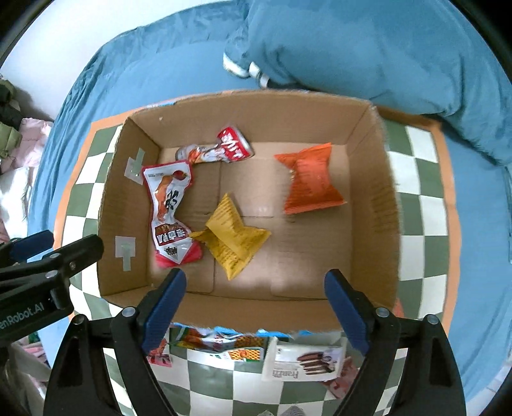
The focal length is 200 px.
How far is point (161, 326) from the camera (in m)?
0.073
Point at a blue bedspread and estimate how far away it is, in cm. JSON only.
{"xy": [169, 58], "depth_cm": 37.5}
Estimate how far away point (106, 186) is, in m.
0.201
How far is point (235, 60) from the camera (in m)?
0.300
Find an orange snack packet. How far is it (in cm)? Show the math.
Pixel: (312, 191)
Edges: (302, 150), (315, 209)
Size in the image = √((315 - 302)² + (209 - 150)²) = 60 px
Physical size ≈ 8.1 cm
Distance = focal length · physical size / size in the image = 200 · 8.1 / 60 = 27.0 cm
